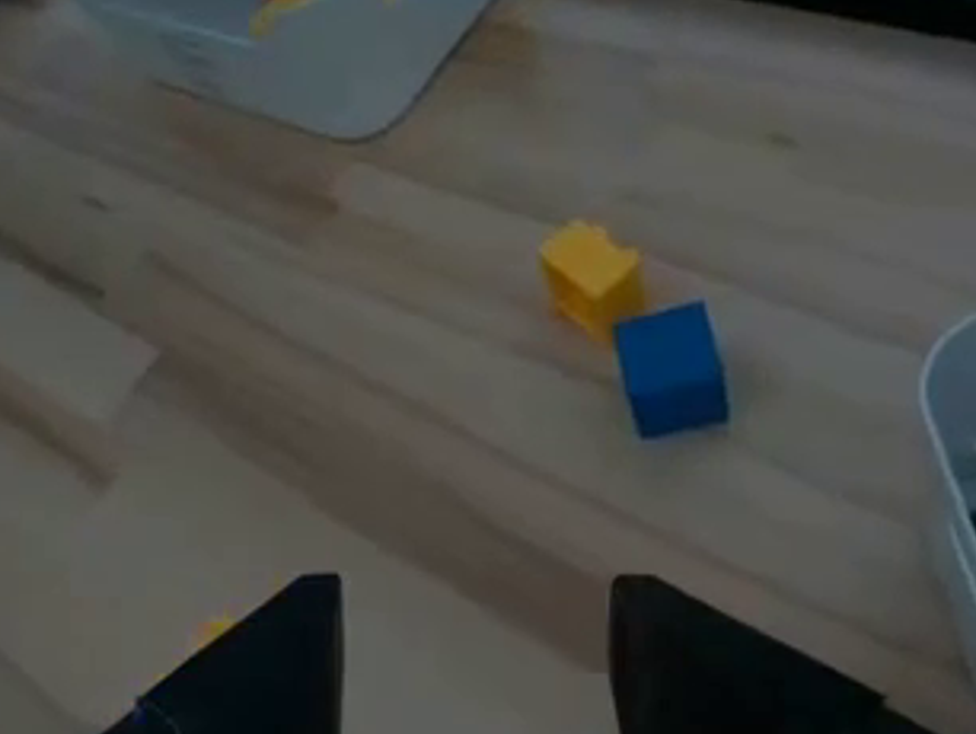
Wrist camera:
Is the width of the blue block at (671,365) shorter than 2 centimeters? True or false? false
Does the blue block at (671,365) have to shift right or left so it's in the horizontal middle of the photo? left
